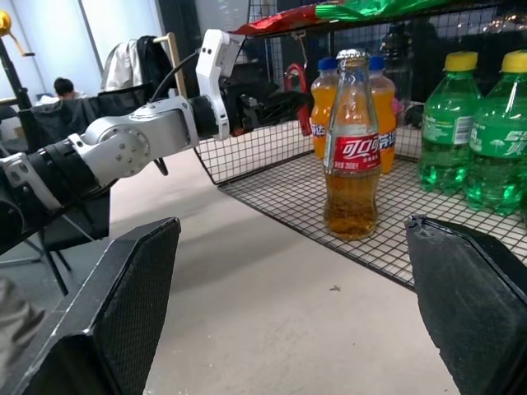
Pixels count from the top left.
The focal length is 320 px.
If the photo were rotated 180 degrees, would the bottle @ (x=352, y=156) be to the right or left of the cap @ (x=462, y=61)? Right
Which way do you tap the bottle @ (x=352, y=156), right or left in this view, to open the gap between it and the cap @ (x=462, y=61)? Left
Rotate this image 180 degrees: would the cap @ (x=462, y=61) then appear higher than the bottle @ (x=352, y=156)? No
